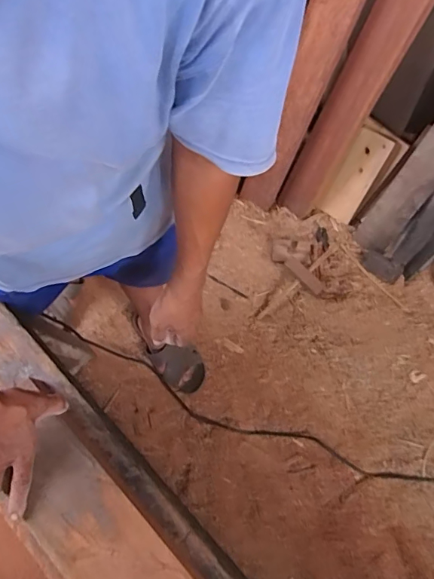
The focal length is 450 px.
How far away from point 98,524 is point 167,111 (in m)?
0.506

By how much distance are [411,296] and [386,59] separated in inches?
25.65

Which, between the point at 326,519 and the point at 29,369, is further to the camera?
the point at 326,519

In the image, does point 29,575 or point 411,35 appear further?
point 411,35

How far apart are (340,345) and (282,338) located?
0.165 m

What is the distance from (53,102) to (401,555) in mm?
1306

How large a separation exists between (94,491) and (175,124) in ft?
1.549

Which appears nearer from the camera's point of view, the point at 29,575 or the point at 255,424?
the point at 29,575

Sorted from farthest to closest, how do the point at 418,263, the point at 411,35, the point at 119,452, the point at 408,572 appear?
the point at 418,263
the point at 408,572
the point at 411,35
the point at 119,452

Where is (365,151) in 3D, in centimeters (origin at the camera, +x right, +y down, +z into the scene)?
(43.6, -40.5, 133.0)

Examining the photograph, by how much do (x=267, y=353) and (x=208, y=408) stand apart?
0.226 meters

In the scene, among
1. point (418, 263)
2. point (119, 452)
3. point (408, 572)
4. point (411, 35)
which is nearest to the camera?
point (119, 452)

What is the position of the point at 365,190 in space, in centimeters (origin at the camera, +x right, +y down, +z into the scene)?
(45.1, -30.0, 137.6)

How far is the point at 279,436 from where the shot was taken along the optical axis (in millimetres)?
1238

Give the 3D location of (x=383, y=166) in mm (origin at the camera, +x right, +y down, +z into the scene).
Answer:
(489, -358, 1328)

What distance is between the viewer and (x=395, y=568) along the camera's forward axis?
1.139m

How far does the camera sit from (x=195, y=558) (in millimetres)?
612

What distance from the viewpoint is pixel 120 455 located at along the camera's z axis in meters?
0.659

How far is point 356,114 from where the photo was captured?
3.896ft

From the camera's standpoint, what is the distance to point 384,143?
130.4 centimetres

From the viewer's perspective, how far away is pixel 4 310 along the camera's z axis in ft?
2.400

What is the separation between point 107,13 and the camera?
0.223m

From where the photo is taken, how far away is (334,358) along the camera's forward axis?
1.283 metres
